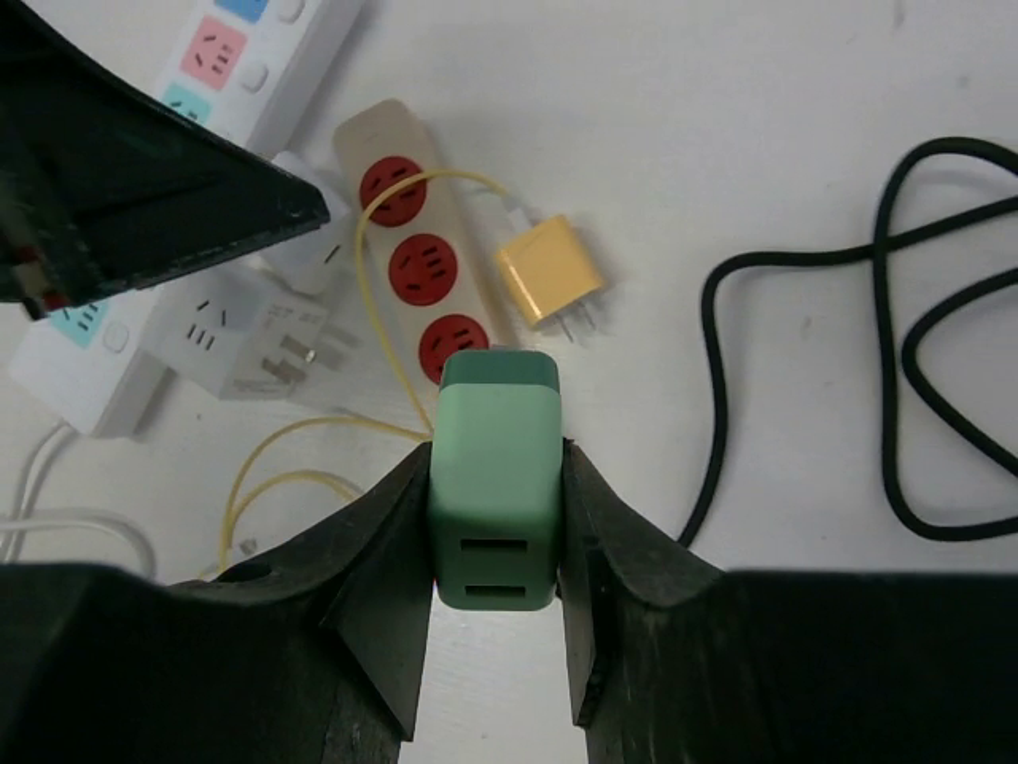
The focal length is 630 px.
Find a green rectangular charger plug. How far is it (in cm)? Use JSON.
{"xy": [497, 438], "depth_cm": 12.4}
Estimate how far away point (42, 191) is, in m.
0.159
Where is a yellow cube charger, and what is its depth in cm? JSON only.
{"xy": [547, 271], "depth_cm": 30.4}
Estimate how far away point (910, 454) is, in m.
0.289
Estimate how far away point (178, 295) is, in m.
0.315
